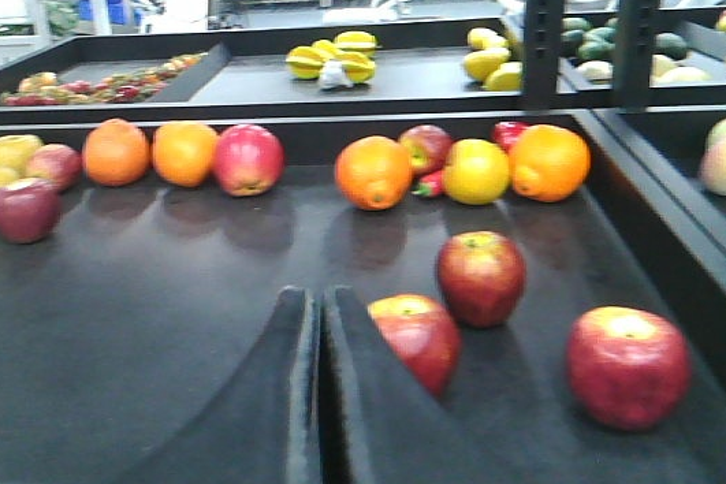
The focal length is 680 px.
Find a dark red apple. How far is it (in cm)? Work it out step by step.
Pixel: (26, 204)
Opposite edges: (26, 178), (26, 242)
Apparent span = 242 - 178 = 64 px
Physical span ≈ 7.8 cm
Depth = focal length * physical span / apparent span = 680 * 7.8 / 64 = 82.9 cm
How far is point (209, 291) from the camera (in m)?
0.690
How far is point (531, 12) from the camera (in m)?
0.932
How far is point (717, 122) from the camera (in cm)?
92.7
